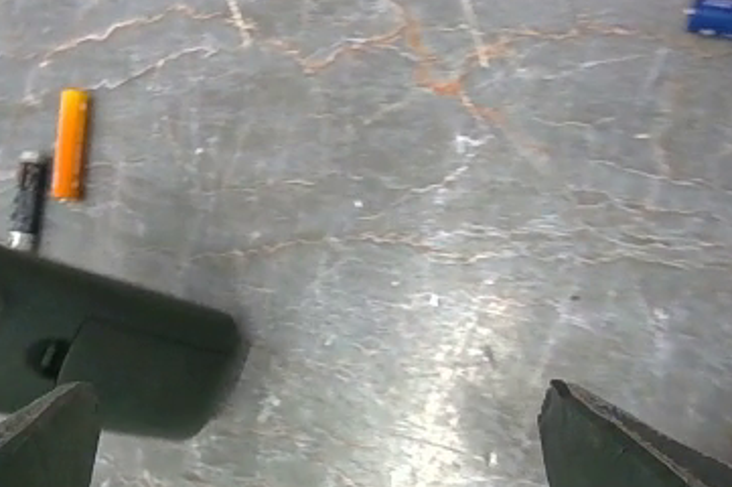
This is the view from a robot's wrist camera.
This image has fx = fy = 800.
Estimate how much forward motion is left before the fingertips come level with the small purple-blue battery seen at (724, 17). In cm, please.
I'd say 10.4 cm.

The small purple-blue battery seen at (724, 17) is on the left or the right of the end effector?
That's right.

